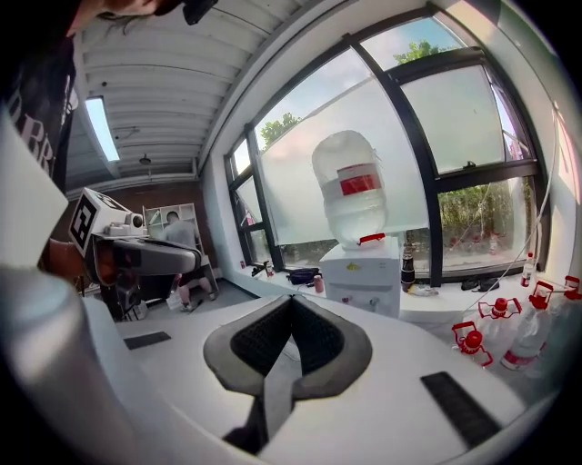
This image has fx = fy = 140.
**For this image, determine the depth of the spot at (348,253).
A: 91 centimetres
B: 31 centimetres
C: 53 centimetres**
C

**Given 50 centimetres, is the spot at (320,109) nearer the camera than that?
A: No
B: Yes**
A

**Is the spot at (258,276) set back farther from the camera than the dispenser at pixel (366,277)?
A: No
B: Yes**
B

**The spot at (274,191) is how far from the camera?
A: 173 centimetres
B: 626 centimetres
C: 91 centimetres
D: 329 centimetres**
A

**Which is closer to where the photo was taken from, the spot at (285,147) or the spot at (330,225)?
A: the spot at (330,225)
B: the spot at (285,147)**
A

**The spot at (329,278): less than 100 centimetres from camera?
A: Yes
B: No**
A

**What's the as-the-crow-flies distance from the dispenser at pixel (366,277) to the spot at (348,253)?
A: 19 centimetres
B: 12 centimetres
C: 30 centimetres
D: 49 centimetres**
B

